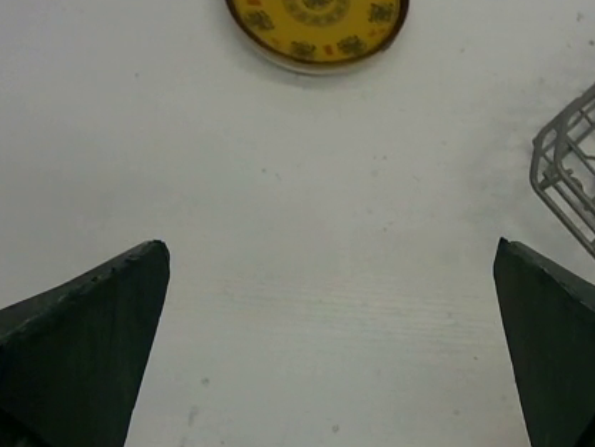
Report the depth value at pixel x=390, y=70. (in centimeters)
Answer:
45.2
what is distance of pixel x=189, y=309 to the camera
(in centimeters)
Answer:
39.5
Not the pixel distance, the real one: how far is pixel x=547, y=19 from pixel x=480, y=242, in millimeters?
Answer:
226
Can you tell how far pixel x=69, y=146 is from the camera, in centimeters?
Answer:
41.9
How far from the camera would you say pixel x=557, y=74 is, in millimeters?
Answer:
462
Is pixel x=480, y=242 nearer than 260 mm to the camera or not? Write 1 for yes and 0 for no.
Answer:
0
